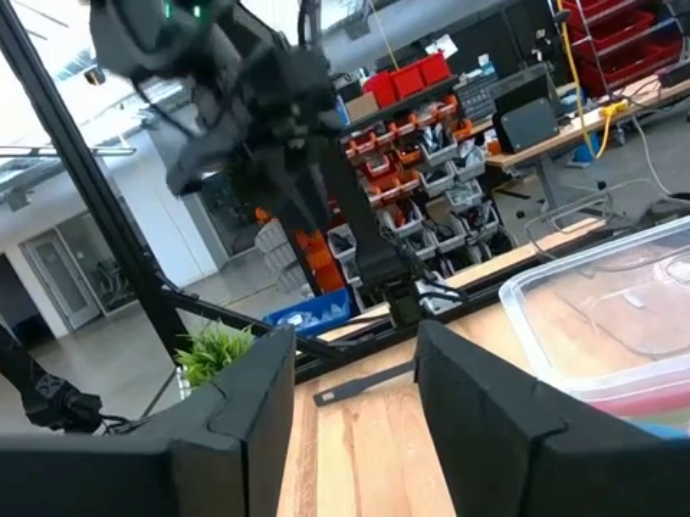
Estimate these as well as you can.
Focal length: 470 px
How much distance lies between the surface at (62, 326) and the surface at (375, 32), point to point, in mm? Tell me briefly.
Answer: The distance of the surface at (62, 326) from the surface at (375, 32) is about 4577 millimeters.
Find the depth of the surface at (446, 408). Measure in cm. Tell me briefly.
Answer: Relative to the camera, the surface at (446, 408) sits at a depth of 9 centimeters.
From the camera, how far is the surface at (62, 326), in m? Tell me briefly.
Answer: Measured from the camera, the surface at (62, 326) is 4.85 meters away.
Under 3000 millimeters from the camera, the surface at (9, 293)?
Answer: Nope.
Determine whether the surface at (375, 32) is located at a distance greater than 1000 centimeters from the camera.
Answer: Nope.
